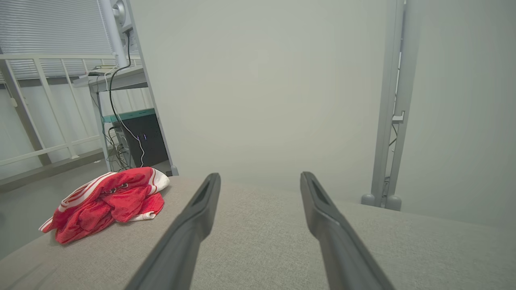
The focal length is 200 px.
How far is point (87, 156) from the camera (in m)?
1.751
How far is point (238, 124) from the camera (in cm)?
77.6
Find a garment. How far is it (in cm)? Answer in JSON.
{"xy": [108, 201], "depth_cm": 37.9}
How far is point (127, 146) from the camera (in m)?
1.330
